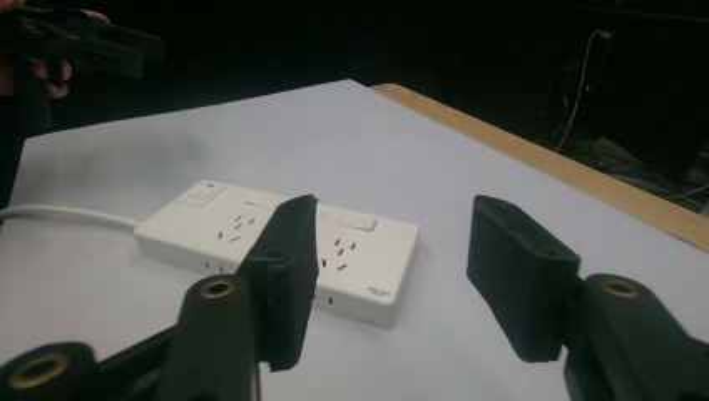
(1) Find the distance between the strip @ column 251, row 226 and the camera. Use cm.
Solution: 29.3
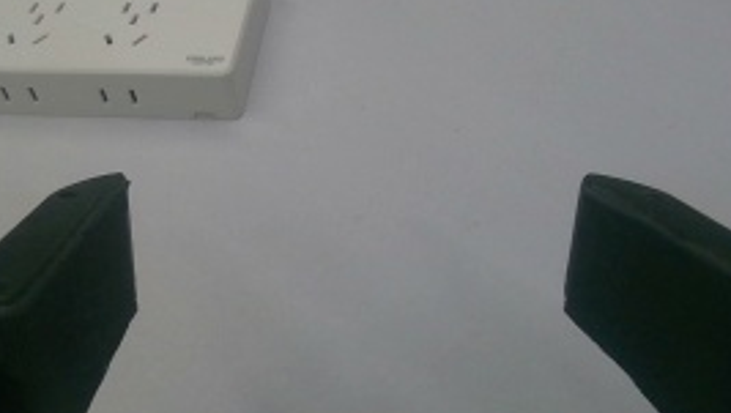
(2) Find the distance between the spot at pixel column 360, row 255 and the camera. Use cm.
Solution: 20.1
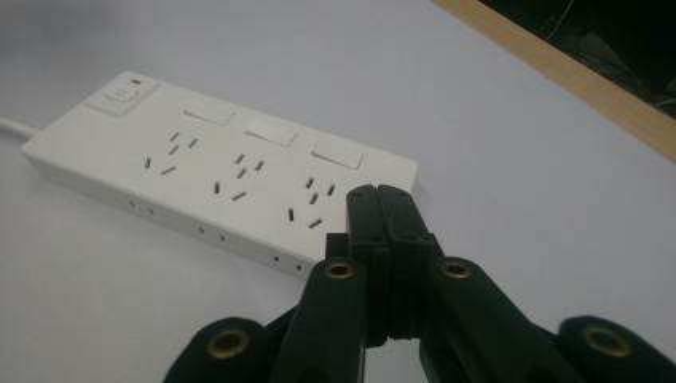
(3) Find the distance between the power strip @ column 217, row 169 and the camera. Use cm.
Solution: 19.6
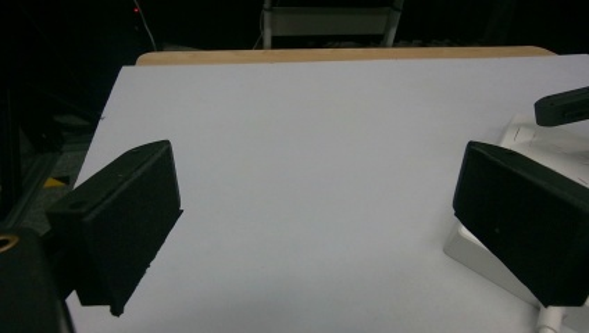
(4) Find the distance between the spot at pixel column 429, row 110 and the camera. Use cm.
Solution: 37.2
